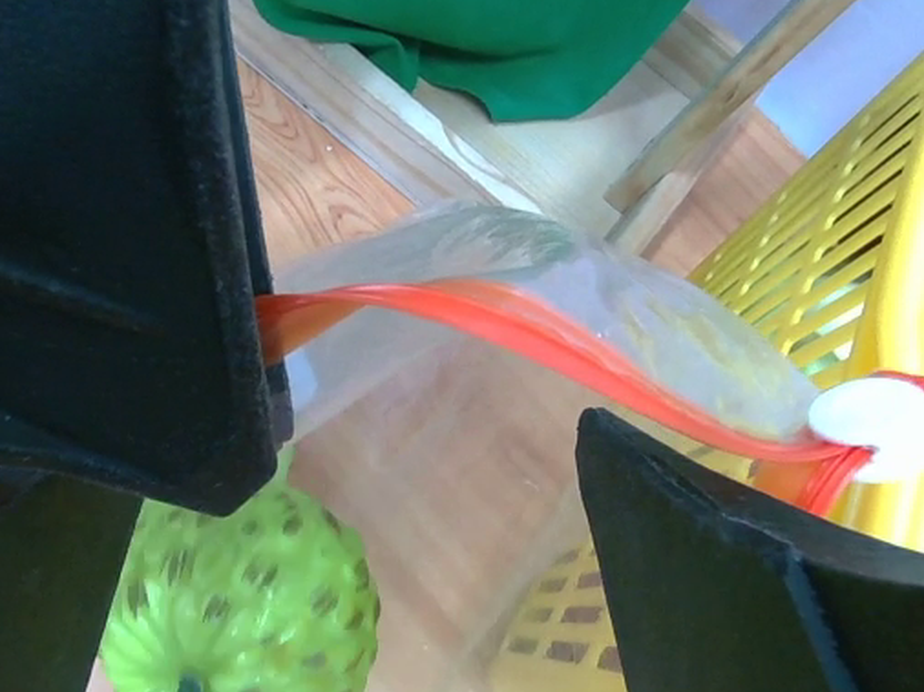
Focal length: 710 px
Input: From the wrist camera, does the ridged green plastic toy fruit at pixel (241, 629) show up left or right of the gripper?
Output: Looks like left.
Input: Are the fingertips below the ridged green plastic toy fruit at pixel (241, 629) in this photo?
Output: No.
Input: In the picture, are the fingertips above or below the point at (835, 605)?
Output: The fingertips appear above the point at (835, 605) in the picture.
